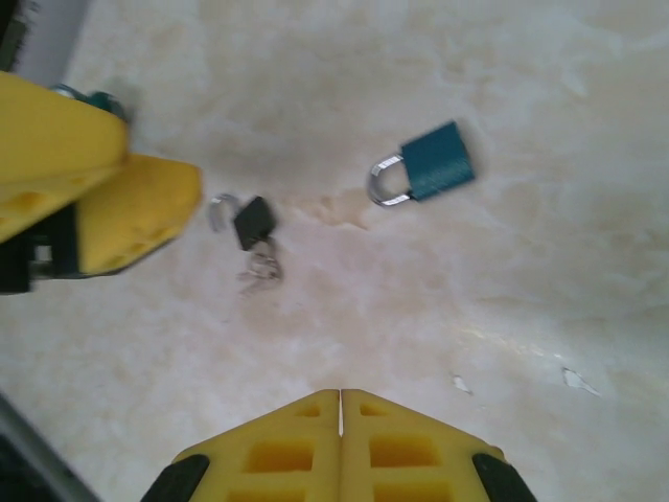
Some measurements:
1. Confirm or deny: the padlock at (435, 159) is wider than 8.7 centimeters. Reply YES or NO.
NO
